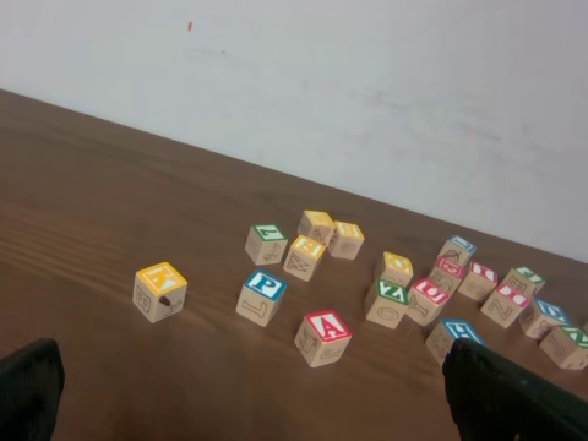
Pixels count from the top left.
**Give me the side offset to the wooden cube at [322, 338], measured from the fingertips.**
right: 5.5 centimetres

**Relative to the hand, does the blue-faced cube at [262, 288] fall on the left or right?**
right

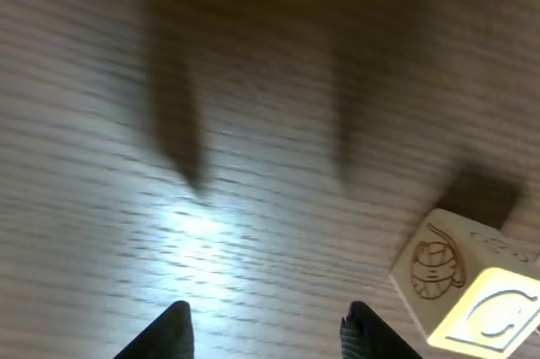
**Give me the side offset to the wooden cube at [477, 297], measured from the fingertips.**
right: 5.8 centimetres

